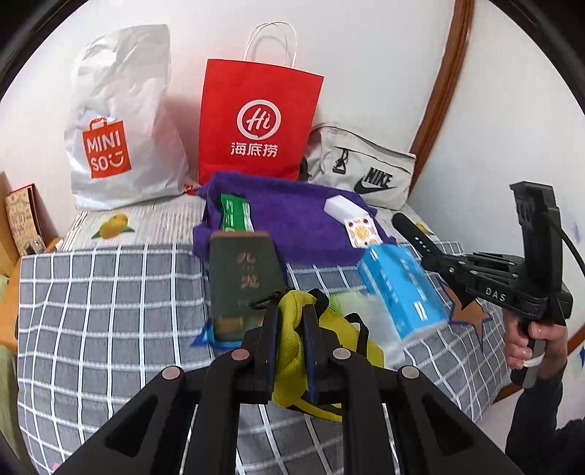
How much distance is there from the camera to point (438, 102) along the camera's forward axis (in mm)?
520

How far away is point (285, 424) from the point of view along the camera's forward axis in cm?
17.9

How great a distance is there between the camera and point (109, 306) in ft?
0.69

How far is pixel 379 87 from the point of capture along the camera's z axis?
0.49 m

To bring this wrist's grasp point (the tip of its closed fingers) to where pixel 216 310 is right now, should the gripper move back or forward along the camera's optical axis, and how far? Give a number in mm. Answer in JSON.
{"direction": "forward", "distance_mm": 67}

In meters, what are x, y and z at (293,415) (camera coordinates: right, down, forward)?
(0.005, 0.167, 0.187)

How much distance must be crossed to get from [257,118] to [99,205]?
35.6 centimetres

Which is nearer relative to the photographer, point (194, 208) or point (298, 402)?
point (298, 402)

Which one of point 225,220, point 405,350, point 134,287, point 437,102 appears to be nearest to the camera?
point 134,287

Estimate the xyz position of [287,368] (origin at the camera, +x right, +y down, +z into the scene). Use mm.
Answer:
(-1, 56, 100)

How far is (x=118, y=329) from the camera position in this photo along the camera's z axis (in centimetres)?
19.7

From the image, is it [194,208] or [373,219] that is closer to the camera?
[194,208]

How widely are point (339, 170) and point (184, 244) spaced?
378 millimetres

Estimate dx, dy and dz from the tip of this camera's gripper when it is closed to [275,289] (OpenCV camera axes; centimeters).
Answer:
(-1.3, 0.3, 9.7)

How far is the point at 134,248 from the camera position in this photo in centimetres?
26.4

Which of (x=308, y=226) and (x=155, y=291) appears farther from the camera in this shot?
(x=308, y=226)

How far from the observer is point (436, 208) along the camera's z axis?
68.0cm

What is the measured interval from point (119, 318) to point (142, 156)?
0.25 m

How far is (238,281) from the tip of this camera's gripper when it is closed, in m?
0.10

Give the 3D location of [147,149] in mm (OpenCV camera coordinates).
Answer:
(-224, -165, 278)

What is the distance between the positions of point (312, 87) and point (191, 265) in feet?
1.29

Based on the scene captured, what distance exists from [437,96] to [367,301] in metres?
0.78

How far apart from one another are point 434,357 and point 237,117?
53.8 cm

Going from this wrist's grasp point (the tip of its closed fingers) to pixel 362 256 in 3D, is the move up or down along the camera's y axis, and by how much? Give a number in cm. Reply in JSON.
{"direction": "up", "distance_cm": 2.9}

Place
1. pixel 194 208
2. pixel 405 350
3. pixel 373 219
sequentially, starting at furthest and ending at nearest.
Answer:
pixel 373 219, pixel 194 208, pixel 405 350

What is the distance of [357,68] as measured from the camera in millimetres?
438

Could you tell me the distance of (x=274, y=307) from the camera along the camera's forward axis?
11.3 centimetres
